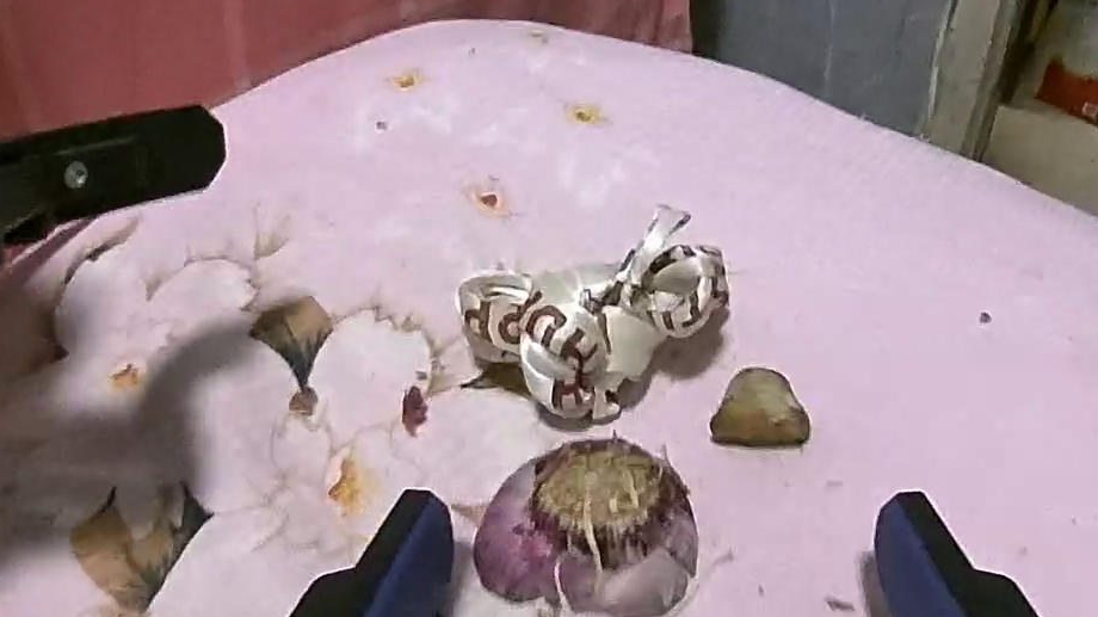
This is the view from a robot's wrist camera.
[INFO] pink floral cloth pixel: (1079,419)
